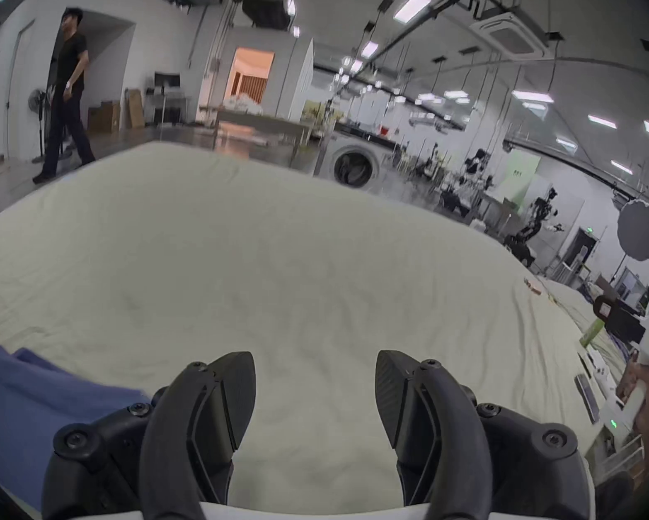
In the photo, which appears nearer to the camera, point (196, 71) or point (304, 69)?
point (196, 71)

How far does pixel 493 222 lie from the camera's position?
5111 mm

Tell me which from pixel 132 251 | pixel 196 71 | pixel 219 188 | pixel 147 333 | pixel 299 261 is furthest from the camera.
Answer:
pixel 196 71

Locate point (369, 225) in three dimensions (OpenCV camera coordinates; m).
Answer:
(0.137, -0.103, 0.695)

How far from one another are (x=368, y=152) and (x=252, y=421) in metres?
2.105

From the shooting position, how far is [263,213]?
0.546 metres

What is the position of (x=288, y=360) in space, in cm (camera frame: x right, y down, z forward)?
(-4.2, 12.0, 26.3)

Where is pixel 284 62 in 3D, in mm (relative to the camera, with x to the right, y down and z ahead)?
(-1047, -5364, 4850)

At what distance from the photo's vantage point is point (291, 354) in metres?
0.271

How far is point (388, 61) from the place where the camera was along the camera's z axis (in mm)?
5947

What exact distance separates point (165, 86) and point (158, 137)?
177.4 centimetres

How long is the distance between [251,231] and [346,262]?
0.668 feet

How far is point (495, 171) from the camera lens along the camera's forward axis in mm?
5851

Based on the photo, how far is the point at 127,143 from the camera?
8.236 feet

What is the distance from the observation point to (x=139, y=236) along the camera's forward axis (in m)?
0.330

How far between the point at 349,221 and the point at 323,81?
25.885 ft

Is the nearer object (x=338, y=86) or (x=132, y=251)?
(x=132, y=251)

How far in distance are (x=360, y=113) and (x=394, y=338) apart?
26.628 feet

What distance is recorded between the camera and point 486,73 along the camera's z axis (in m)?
4.575

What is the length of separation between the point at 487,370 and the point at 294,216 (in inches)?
21.69

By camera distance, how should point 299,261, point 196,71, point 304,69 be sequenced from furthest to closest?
point 304,69 → point 196,71 → point 299,261

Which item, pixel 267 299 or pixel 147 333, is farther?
pixel 267 299

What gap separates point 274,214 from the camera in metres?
0.561
